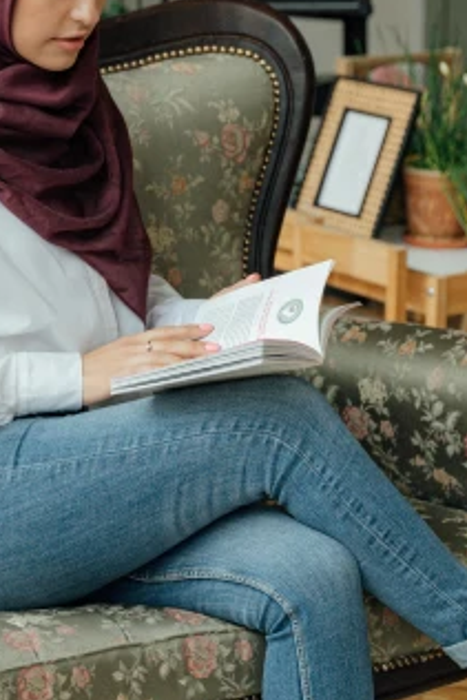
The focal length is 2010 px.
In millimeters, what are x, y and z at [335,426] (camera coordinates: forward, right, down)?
(2180, 110, 83)

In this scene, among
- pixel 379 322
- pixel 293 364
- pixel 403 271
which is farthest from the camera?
pixel 403 271

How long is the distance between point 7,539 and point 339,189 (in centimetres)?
172

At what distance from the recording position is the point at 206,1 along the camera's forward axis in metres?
2.74

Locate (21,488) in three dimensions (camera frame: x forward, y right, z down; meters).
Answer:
(2.11, -0.22, 0.15)

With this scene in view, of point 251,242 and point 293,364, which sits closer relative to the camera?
point 293,364

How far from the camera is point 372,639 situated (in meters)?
2.26

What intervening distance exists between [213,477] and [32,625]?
0.25 meters

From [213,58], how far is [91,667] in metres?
0.99

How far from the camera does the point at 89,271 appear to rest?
2342 millimetres

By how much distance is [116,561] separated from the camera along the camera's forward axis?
2148mm

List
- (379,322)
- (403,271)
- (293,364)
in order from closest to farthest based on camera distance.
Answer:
1. (293,364)
2. (379,322)
3. (403,271)

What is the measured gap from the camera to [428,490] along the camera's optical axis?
253 centimetres

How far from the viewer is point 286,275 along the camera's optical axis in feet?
7.31

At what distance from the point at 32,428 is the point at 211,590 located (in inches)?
10.2

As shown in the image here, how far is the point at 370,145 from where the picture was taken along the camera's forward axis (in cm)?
365

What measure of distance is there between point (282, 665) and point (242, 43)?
0.97 metres

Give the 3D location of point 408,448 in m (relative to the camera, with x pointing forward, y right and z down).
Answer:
(2.53, 0.22, 0.12)

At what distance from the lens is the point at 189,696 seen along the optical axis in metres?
2.12

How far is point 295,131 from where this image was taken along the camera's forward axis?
106 inches

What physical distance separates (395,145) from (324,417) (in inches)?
58.9

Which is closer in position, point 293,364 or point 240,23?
point 293,364
